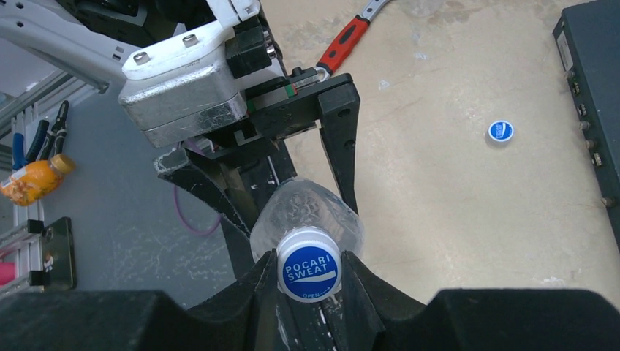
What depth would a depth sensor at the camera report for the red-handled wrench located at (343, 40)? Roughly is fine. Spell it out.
Fifty-two centimetres.
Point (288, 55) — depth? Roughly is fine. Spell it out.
Fifty-seven centimetres.
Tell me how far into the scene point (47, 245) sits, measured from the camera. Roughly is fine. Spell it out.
Sixty-three centimetres.
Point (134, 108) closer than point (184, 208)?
Yes.
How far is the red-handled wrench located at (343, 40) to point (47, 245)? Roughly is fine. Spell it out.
Seventy centimetres.
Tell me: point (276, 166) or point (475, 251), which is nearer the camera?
Point (475, 251).
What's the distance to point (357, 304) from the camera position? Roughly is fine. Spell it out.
Eight centimetres.
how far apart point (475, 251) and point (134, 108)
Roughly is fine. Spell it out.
Forty centimetres.
